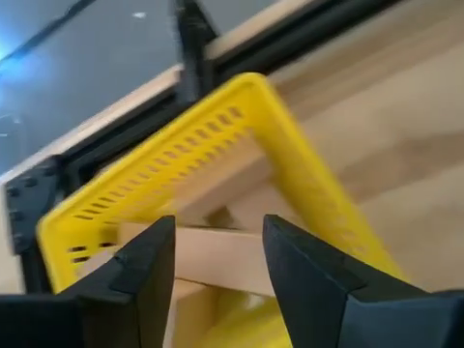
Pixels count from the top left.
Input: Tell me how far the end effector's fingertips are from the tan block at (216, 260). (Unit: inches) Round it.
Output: 2 inches
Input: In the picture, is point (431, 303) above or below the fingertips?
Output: below
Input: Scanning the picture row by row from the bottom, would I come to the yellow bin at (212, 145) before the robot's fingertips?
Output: no
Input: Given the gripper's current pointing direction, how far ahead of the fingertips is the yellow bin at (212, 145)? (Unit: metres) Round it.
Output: 0.08 metres
